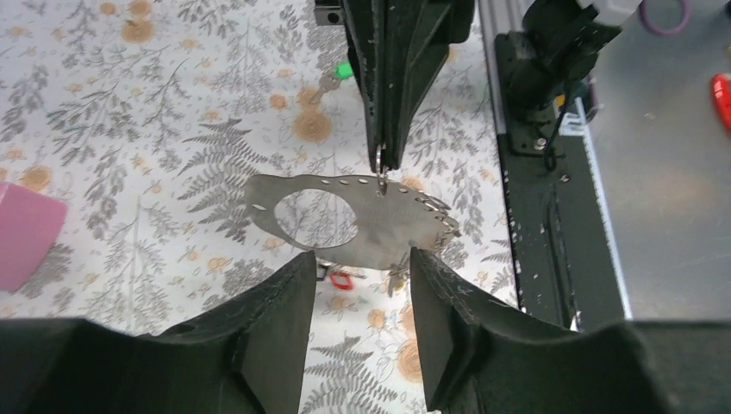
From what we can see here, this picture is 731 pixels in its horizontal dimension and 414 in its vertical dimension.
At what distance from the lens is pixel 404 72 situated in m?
0.139

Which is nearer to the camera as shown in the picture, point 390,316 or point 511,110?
point 390,316

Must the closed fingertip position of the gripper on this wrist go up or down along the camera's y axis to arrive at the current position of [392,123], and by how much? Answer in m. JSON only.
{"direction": "up", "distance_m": 0.052}

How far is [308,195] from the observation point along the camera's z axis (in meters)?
0.420

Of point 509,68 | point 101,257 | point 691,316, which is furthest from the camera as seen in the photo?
point 509,68

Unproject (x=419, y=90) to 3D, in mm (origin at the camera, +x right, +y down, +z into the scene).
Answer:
(24, -55, 168)

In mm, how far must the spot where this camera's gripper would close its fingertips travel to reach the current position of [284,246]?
261

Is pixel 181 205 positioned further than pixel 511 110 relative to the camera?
No

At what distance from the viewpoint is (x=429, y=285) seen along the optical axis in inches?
4.08

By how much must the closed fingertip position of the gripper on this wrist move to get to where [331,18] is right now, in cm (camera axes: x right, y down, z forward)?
(-1.6, -11.7, 4.0)

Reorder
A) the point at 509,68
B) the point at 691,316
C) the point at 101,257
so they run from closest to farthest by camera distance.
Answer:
1. the point at 101,257
2. the point at 691,316
3. the point at 509,68

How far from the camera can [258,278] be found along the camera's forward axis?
380mm

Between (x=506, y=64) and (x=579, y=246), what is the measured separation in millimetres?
264

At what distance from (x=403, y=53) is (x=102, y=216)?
0.388 meters

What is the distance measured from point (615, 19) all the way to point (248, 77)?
0.408 m

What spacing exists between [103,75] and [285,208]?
11.19 inches

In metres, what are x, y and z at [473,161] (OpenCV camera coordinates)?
(0.133, -0.061, 0.462)

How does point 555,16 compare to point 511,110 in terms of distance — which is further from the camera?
point 511,110

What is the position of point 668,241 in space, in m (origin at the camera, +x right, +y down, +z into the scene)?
(0.370, 0.037, 0.450)

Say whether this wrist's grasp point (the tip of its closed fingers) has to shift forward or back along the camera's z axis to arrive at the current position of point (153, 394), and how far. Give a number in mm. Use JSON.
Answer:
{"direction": "back", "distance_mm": 108}

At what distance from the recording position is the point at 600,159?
1.582 ft

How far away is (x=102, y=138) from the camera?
416 millimetres

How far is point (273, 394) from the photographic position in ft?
0.263

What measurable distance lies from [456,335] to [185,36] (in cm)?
54.6

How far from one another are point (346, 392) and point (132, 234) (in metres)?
0.271

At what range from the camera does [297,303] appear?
106 mm

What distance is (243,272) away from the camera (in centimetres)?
38.1
